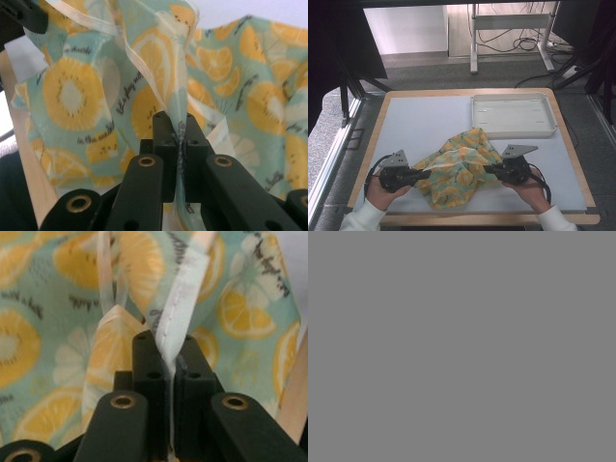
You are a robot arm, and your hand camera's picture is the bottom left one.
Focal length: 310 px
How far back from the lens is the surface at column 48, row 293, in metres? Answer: The depth is 0.191 metres.
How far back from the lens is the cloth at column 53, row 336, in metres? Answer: The depth is 0.191 metres.
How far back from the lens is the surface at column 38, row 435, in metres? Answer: The depth is 0.167 metres.
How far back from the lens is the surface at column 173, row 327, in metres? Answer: The depth is 0.103 metres.
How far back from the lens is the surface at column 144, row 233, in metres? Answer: The depth is 0.125 metres.
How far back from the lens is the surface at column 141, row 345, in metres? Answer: The depth is 0.105 metres.
